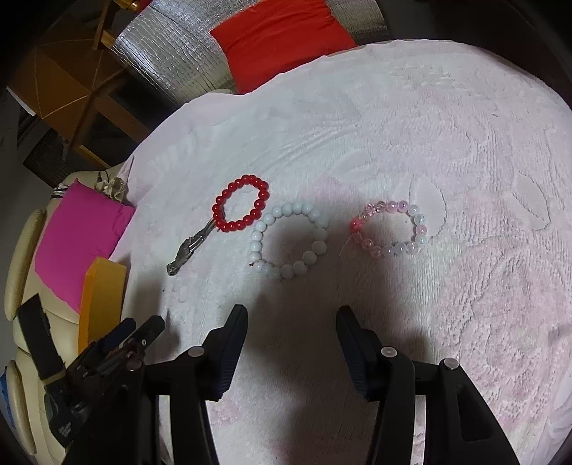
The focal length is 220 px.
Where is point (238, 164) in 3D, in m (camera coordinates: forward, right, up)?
(0.256, -0.064, 0.110)

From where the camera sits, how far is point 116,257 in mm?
425

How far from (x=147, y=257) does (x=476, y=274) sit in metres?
0.396

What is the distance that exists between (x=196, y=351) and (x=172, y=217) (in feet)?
0.921

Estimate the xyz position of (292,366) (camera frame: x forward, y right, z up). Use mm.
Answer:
(125, 2, -72)

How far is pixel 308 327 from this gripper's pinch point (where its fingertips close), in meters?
0.015

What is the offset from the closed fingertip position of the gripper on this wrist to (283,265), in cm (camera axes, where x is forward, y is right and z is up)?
(2.8, -0.6, 2.6)

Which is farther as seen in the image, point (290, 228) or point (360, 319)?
point (290, 228)

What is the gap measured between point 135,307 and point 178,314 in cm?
13.3

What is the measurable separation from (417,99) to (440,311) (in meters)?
0.210

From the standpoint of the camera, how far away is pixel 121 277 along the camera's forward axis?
0.301 meters

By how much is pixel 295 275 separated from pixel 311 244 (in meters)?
0.024

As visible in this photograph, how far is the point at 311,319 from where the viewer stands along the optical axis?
132 millimetres

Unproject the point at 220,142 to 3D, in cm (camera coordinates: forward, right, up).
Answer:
(33.3, -11.8, 18.8)

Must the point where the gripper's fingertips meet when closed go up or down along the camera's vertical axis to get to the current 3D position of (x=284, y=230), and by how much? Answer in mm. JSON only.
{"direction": "up", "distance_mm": 53}

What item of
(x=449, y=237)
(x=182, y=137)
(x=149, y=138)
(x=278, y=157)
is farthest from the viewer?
(x=149, y=138)

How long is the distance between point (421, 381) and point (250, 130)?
347 mm

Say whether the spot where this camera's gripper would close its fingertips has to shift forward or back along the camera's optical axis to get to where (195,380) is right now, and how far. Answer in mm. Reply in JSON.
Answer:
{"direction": "back", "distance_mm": 67}

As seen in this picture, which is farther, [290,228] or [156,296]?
[156,296]

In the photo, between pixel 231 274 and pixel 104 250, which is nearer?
pixel 231 274

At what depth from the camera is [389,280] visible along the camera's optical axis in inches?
4.66

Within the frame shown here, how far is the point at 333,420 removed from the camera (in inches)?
3.87

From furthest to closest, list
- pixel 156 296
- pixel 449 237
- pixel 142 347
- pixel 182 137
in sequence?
pixel 182 137
pixel 156 296
pixel 142 347
pixel 449 237

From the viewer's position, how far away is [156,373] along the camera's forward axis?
0.213 feet

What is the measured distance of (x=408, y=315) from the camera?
0.105 m

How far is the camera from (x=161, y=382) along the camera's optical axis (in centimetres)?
6.1

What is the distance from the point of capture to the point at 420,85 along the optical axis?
16.8 centimetres
